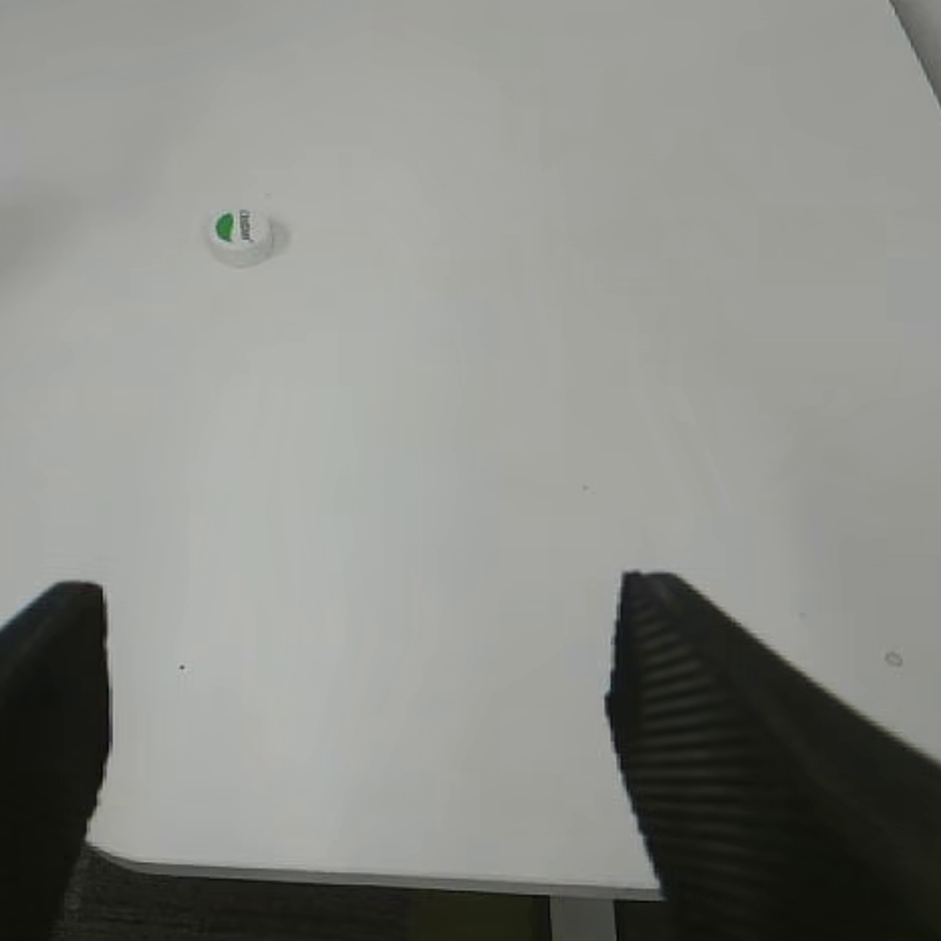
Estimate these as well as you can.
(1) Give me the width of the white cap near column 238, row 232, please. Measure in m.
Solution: 0.031 m
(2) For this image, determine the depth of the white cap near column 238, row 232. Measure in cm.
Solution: 48.6 cm
